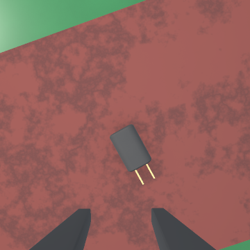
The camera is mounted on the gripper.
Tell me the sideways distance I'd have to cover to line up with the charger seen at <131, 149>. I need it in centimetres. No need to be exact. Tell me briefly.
Should be 1 cm to the right.
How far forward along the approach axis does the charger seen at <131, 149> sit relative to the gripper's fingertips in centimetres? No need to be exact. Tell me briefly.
Around 8 cm forward.
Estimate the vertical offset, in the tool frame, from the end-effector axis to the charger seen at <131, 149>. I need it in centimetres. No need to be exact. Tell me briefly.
A correction of 4 cm up.
